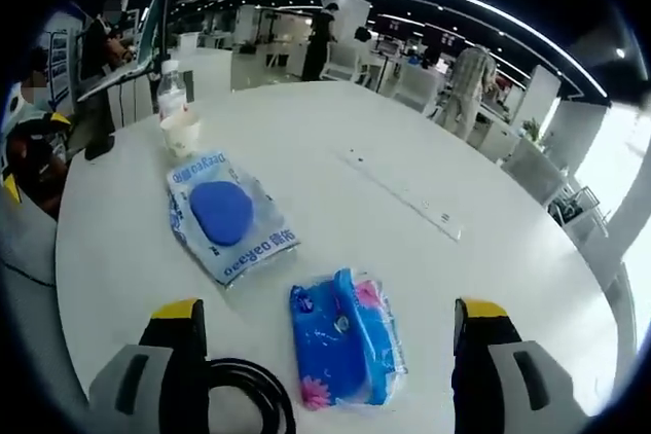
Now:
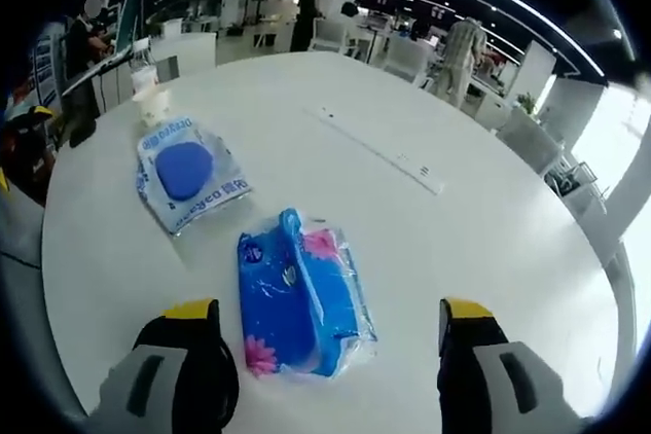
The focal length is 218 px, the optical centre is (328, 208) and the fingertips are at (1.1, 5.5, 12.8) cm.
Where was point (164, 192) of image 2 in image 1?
[202, 234]
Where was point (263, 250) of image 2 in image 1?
[314, 301]
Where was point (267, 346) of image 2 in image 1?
[322, 383]
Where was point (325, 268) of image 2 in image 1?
[370, 315]
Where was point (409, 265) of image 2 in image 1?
[434, 308]
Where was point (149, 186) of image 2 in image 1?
[185, 225]
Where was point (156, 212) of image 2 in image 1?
[198, 256]
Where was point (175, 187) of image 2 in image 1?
[216, 231]
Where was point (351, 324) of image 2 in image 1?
[390, 361]
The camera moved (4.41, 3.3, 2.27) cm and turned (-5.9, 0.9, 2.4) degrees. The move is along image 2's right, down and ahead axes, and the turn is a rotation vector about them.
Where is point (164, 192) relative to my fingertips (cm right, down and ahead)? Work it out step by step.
Same point in image 1: (202, 234)
Lens distortion: too large to triangulate
Depth: about 20.4 cm
Right of the camera: about -19.6 cm
Down from the camera: about -1.9 cm
Offset = (right, down, depth) - fingertips = (-19.6, -1.9, 20.4) - (1.1, 5.5, 12.8) = (-20.7, -7.4, 7.6) cm
Between the fingers? no
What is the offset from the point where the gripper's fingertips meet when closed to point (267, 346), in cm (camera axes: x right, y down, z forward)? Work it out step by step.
Same point in image 1: (322, 383)
Lens distortion: too large to triangulate
Depth: about 13.3 cm
Right of the camera: about -4.5 cm
Down from the camera: about 10.2 cm
Offset = (right, down, depth) - fingertips = (-4.5, 10.2, 13.3) - (1.1, 5.5, 12.8) = (-5.6, 4.7, 0.5) cm
Between the fingers? no
